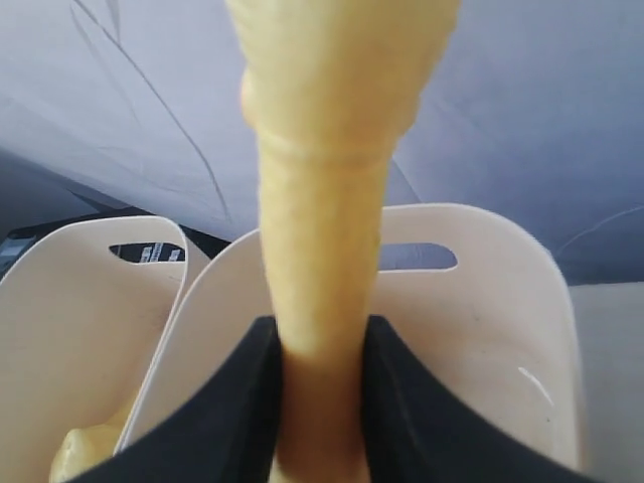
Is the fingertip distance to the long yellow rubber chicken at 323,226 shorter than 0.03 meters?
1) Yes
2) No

2) No

